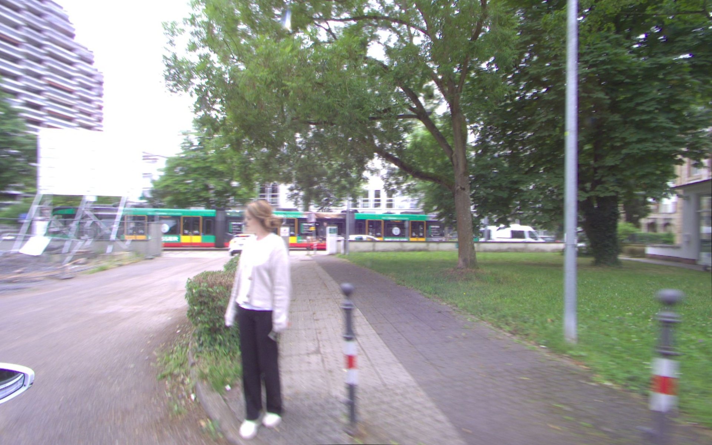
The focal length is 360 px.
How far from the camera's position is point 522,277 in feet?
32.9

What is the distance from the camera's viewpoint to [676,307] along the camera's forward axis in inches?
249

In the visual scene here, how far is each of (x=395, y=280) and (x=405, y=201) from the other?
49635mm

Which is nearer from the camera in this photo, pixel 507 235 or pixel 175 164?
pixel 507 235

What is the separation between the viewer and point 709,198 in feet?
63.9

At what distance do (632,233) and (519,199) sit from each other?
64.2 ft

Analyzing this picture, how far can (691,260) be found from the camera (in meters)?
17.7

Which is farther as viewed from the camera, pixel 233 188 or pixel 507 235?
pixel 233 188

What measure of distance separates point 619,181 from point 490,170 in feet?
13.5

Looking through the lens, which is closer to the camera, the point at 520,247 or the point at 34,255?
the point at 34,255

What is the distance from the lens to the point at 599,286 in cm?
871

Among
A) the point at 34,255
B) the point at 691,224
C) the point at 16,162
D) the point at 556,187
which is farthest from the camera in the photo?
the point at 16,162

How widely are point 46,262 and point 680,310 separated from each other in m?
21.5

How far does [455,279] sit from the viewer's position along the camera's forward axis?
999cm

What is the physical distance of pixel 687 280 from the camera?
10208mm

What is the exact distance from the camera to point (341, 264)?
611 inches

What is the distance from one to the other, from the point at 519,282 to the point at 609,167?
664 cm

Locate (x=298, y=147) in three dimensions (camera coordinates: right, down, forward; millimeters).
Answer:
(-1338, -1826, 8444)

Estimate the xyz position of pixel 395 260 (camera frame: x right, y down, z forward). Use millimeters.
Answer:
(1847, 1394, 17019)

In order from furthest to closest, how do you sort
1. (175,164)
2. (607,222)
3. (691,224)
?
1. (175,164)
2. (691,224)
3. (607,222)

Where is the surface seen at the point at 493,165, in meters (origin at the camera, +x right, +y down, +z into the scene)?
(5.56, -2.48, 14.81)

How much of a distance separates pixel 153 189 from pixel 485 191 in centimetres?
4295

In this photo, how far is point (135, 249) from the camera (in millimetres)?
21187
